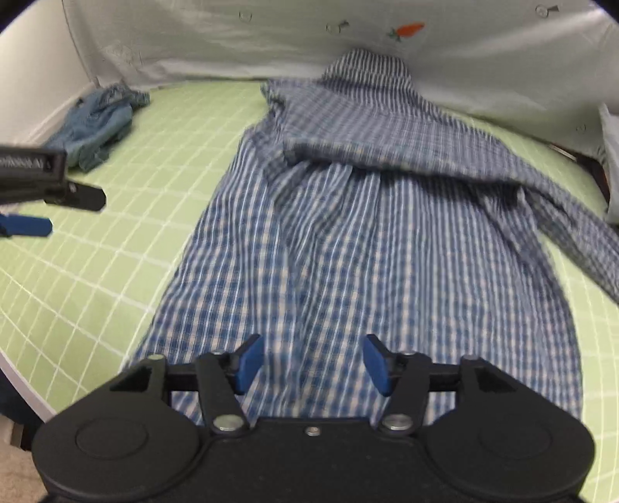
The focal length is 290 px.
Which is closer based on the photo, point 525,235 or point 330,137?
point 525,235

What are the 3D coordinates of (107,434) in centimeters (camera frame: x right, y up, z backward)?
(-4.5, -3.6, -4.1)

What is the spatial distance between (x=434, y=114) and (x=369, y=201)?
10.62 inches

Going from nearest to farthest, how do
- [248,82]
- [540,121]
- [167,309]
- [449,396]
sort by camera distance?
[449,396] → [167,309] → [540,121] → [248,82]

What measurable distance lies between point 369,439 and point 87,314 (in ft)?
0.926

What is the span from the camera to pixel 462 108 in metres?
0.456

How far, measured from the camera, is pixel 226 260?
0.230 metres

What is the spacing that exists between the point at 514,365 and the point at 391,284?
0.131m

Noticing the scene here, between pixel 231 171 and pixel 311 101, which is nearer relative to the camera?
pixel 231 171

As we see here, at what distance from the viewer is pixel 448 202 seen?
29.5 cm

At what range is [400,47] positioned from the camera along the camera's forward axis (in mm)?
408

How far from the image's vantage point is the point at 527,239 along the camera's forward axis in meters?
0.242

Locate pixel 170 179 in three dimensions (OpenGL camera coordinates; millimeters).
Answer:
(-187, 112, -321)

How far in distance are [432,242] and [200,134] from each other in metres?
0.366

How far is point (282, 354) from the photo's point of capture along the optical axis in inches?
7.02

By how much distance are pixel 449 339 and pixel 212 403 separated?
0.634 ft

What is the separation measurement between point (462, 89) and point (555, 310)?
1.490ft

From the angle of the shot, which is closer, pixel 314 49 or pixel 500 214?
pixel 500 214

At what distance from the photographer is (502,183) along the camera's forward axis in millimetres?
271

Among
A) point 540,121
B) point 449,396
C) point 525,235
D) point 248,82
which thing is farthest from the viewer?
point 248,82

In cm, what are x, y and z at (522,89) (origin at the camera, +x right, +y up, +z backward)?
(39.5, 34.1, -36.3)

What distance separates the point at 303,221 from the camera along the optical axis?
0.258 m

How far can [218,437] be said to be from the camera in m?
0.051
